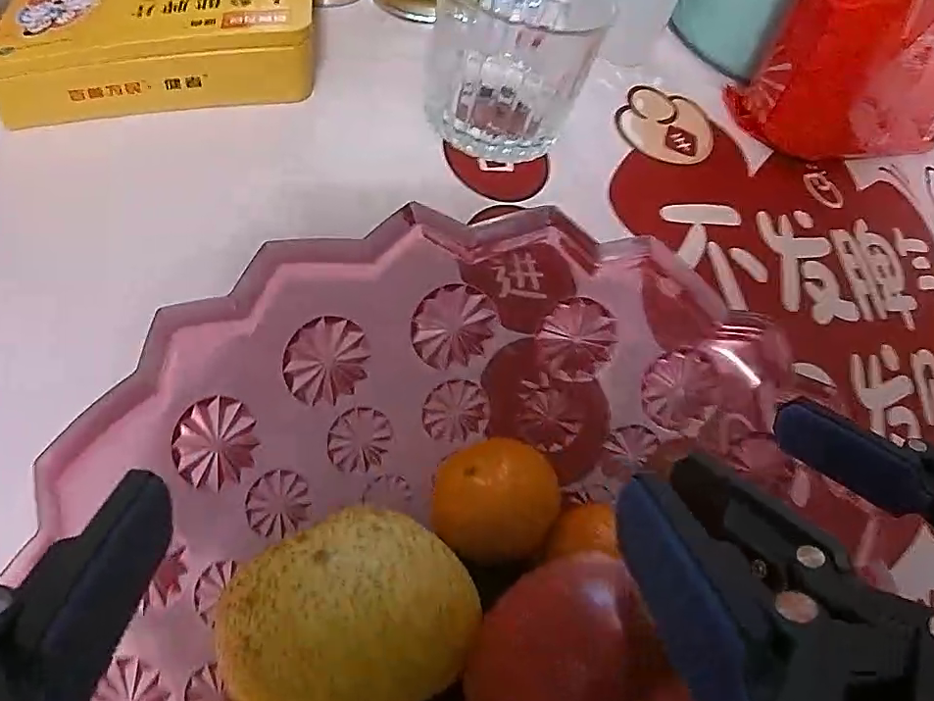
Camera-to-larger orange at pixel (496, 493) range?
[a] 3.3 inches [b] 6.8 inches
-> b
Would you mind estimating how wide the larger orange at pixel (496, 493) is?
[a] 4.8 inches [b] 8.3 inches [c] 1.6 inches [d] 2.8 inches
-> c
